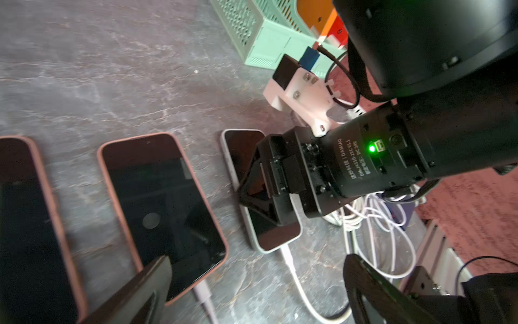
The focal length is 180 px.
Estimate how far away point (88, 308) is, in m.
0.128
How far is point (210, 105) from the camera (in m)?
0.287
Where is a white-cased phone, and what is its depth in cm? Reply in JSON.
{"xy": [277, 238], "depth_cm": 22.4}
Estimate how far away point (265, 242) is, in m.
0.215
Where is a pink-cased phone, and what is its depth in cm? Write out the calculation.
Location: (163, 208)
Edges: (126, 138), (196, 284)
Apparent span = sqrt((196 - 126)**2 + (284 - 138)**2) = 162 px
True span ~ 15.3 cm
Distance from the camera = focal length * true span / apparent span = 180 * 15.3 / 162 = 17.0 cm
